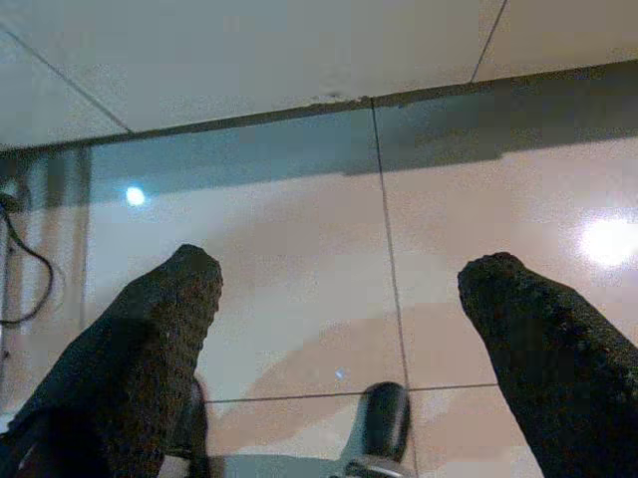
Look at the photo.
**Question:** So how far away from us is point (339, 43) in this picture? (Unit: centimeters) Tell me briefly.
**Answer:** Depth: 48.6 centimetres.

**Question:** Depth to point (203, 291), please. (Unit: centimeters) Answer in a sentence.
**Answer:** The camera is 9.2 centimetres from point (203, 291).

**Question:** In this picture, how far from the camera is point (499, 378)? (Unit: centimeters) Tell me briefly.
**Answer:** Maybe 8.9 centimetres.

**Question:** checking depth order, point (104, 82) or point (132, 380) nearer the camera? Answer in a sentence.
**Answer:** That would be point (132, 380).

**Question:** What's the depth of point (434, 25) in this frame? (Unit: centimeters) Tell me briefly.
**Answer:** Maybe 46.9 centimetres.

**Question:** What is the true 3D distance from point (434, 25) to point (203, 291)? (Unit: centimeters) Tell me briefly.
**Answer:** Approximately 48.7 centimetres.

